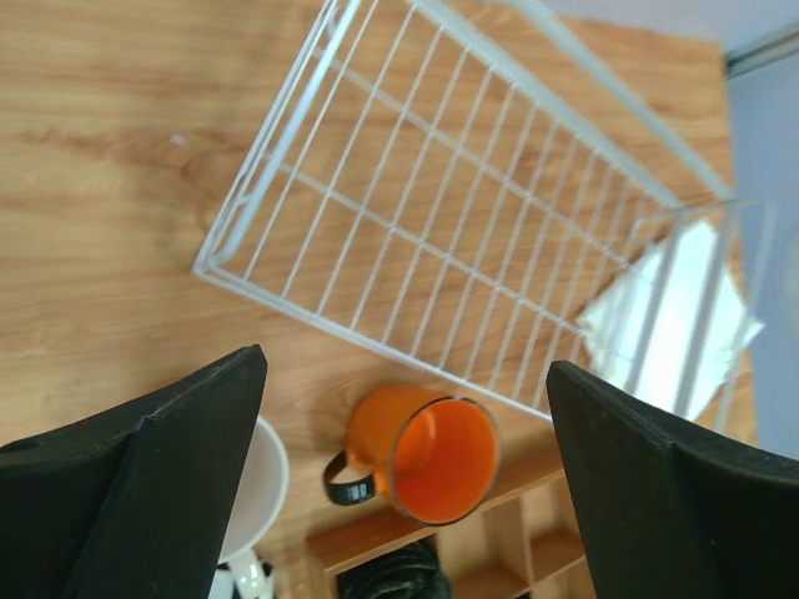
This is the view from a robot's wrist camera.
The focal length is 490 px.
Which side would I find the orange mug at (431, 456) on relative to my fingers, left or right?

Right!

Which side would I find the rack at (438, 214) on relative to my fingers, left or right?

Right!

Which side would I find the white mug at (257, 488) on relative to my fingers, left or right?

Left!

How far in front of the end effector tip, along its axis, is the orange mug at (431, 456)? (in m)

The orange mug at (431, 456) is 0.081m ahead.

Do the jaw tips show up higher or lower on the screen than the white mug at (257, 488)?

In the camera image, the jaw tips appear higher than the white mug at (257, 488).

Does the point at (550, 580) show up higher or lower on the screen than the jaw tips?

In the camera image, the point at (550, 580) appears lower than the jaw tips.

